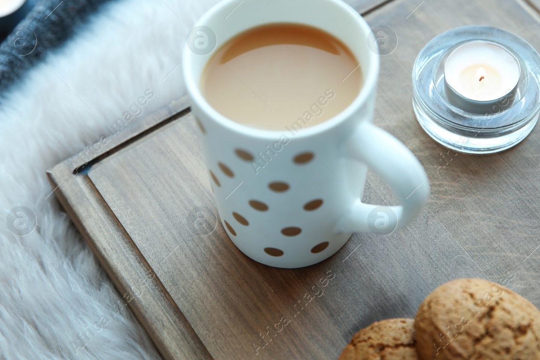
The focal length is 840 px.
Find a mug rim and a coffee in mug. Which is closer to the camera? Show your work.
Mug rim: pixel (276, 133), depth ≈ 33.1 cm
Coffee in mug: pixel (281, 76), depth ≈ 38.7 cm
Depths: 33.1 < 38.7
Closer to the camera: mug rim
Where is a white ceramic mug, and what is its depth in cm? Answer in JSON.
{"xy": [304, 159], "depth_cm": 34.0}
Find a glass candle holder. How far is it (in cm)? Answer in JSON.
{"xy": [463, 104], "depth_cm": 45.7}
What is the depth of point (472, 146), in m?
0.457
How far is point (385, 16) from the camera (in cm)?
50.6
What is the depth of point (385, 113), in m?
0.475
